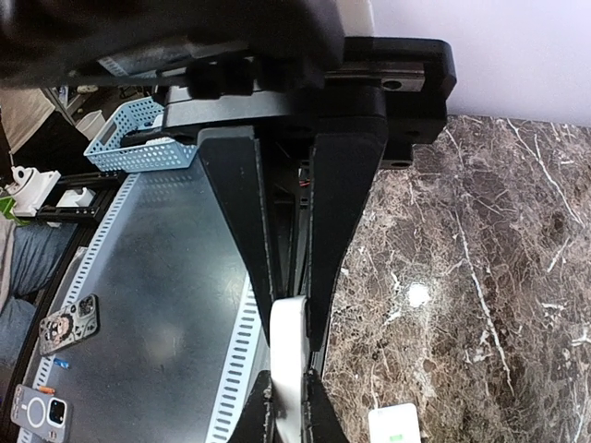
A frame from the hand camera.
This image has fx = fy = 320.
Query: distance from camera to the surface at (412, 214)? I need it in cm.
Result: Around 45.8 centimeters
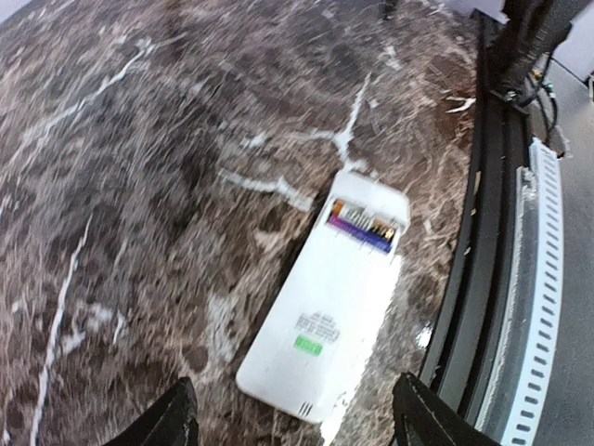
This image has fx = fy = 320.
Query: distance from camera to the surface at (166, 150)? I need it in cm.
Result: Around 22.1 centimeters
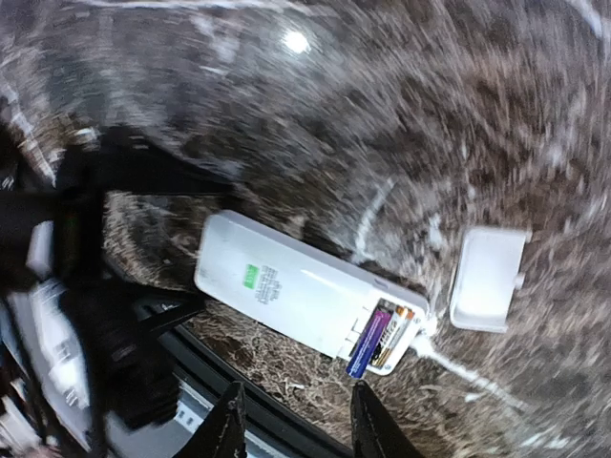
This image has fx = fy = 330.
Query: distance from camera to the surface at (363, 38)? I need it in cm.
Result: Around 14.9 centimeters
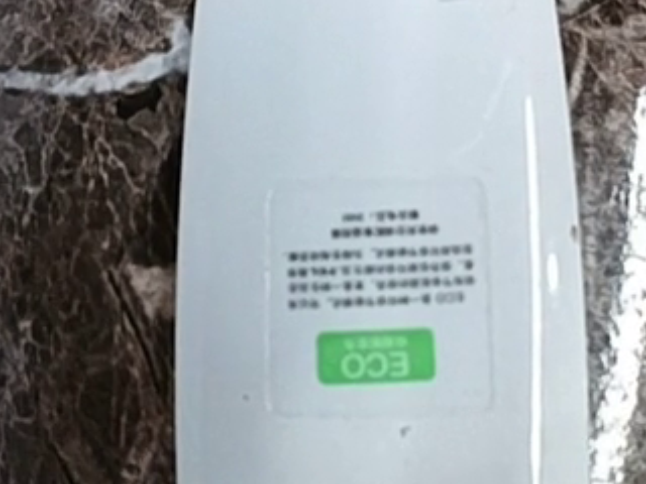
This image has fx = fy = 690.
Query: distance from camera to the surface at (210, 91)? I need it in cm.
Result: Around 9.6 centimeters
